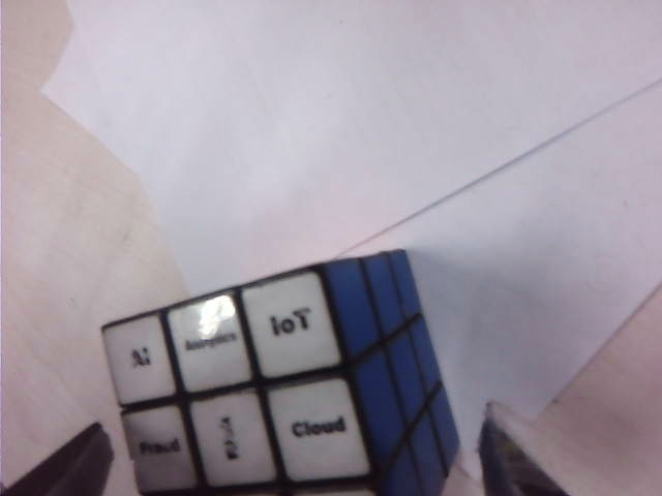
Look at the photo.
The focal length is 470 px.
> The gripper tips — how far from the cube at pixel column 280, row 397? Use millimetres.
Roughly 13 mm.
